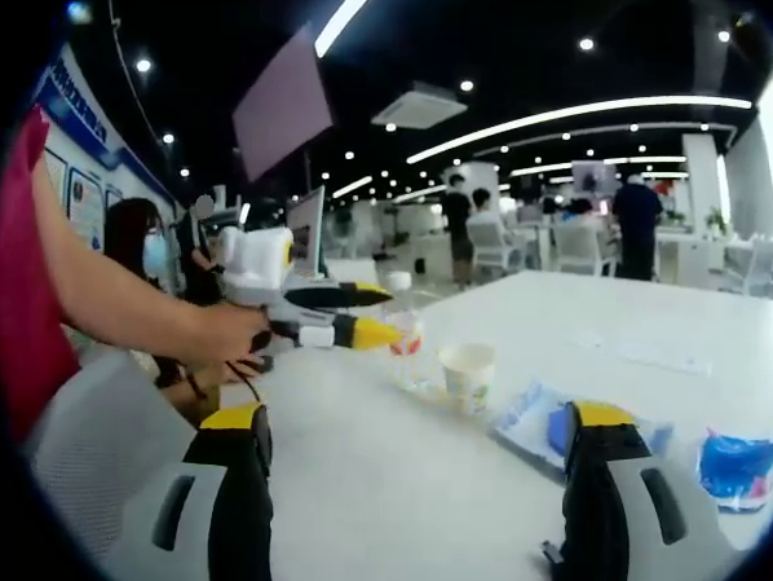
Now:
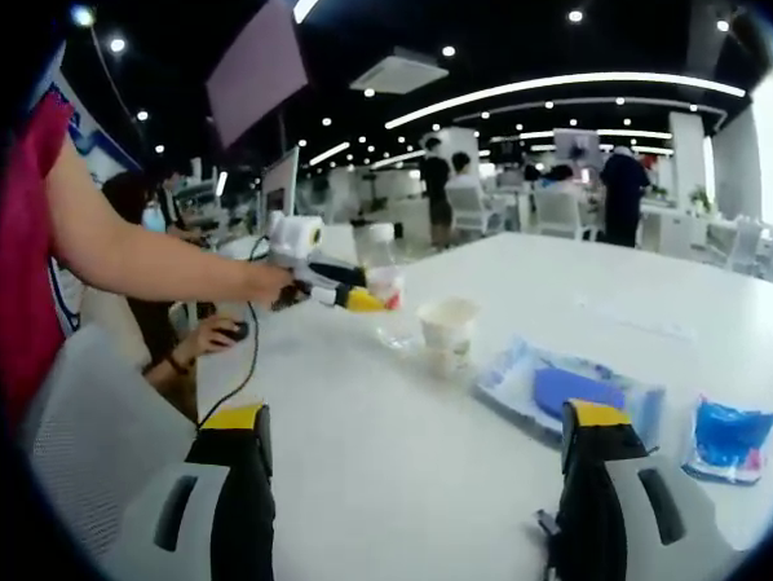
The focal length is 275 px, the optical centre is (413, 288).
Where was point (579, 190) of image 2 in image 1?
[599, 223]
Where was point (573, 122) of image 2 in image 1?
[590, 152]
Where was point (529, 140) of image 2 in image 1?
[548, 172]
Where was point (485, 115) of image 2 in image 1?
[504, 149]
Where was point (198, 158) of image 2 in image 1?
[223, 186]
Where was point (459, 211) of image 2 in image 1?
[480, 247]
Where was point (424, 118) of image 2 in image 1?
[445, 153]
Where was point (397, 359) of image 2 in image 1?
[416, 402]
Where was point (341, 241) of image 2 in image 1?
[364, 275]
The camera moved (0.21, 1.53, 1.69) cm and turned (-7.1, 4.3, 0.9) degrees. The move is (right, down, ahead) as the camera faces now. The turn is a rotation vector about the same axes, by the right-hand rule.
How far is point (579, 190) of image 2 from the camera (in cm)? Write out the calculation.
Match in image 1: (599, 223)
Lens distortion: too large to triangulate
Estimated depth ≈ 204.9 cm
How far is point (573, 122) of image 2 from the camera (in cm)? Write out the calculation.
Match in image 1: (590, 152)
Lens distortion: too large to triangulate
Estimated depth ≈ 404.4 cm
